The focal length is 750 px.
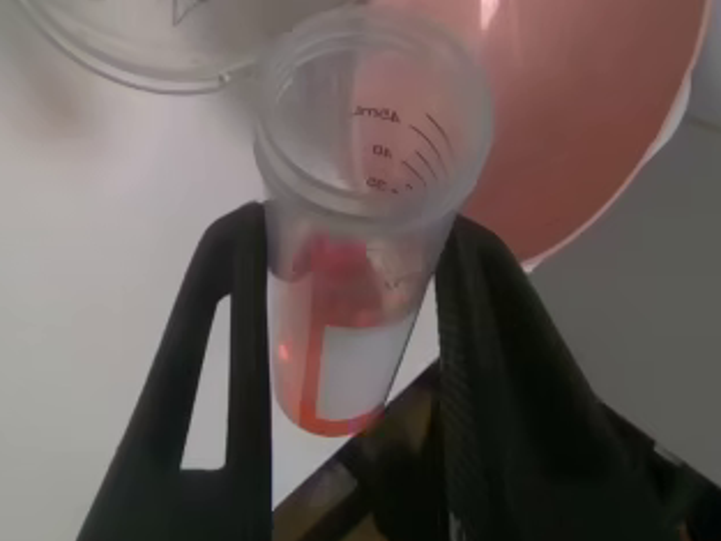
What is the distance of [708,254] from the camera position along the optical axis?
498 millimetres

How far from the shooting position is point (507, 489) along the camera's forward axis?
0.258 ft

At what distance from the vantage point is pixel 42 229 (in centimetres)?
24.2

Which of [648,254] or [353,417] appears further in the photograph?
[648,254]

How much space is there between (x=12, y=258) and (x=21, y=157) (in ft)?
0.118

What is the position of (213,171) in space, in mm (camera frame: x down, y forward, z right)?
(-36, 270, -54)

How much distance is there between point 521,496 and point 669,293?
1.710ft

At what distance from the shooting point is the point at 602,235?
57.9 centimetres

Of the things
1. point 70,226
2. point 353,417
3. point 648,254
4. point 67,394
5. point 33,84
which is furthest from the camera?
point 648,254

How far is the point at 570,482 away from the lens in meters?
0.080

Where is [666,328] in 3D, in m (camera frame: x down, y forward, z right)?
(0.043, 0.588, 0.229)

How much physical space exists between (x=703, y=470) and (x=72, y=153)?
645 mm

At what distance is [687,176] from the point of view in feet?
1.549

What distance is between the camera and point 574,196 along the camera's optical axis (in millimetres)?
292

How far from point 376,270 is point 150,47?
161mm

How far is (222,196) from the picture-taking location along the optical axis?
0.277 meters

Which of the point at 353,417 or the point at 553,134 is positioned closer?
the point at 353,417
